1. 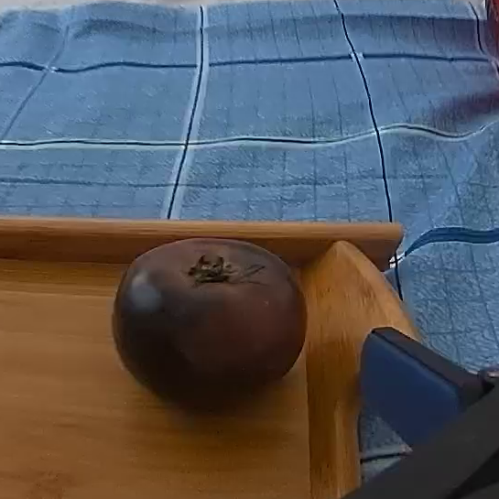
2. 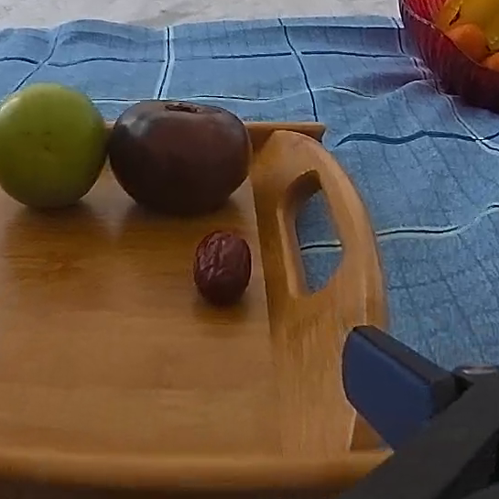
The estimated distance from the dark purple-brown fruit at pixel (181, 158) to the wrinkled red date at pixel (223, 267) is 0.068m.
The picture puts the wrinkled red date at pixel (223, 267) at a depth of 0.241m.
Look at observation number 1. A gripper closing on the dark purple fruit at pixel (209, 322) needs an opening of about 0.062m.
